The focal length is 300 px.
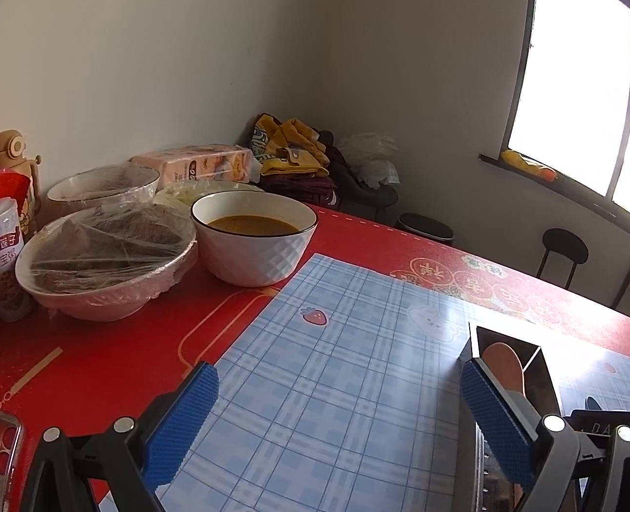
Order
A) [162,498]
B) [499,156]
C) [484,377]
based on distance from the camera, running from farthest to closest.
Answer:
[499,156] → [162,498] → [484,377]

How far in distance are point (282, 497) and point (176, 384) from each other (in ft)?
0.374

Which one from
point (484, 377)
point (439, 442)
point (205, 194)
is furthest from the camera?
point (205, 194)

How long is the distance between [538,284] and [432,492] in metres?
0.507

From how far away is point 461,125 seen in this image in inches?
40.51

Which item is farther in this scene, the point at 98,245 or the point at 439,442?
the point at 98,245

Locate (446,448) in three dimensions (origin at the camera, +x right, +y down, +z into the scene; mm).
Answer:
(96, 142, 174)

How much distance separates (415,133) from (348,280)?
3.185 feet

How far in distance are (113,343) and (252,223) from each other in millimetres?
226

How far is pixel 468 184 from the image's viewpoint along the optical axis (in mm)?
1096

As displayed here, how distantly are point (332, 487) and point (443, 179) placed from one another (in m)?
1.199

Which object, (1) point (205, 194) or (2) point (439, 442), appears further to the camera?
(1) point (205, 194)

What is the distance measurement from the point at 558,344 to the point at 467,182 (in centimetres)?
94.3

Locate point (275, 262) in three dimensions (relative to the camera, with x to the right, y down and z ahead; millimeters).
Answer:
(-40, 7, 306)

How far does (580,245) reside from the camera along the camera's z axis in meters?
0.899

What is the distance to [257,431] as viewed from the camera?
17.6 centimetres

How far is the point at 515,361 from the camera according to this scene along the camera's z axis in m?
0.207

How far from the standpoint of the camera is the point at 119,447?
0.052m

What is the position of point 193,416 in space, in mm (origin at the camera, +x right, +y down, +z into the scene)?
(-41, 52, 83)

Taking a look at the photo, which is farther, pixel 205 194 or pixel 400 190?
pixel 400 190

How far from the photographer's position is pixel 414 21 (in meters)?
0.923

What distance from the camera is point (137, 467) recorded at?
0.157ft

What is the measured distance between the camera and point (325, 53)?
1.089m
